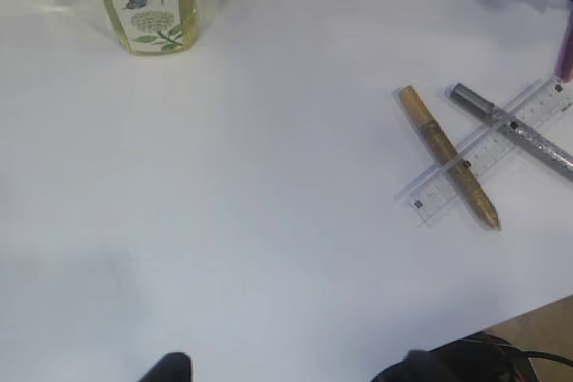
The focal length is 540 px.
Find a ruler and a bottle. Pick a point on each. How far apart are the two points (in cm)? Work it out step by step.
Ruler: at (432, 193), depth ≈ 41.4 cm
Bottle: at (150, 26), depth ≈ 36.8 cm
Offset across the image ≈ 23.0 cm
Depth offset = 41.4 - 36.8 = 4.6 cm
Total distance = √(offset across the image² + depth offset²) = √(23.0² + 4.6²) = 23.5 cm
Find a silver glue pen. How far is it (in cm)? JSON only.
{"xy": [512, 129], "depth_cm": 42.0}
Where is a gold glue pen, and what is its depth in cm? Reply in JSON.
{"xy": [426, 126], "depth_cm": 41.5}
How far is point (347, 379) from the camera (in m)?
0.386
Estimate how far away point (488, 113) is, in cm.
42.2
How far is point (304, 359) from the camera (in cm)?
38.5
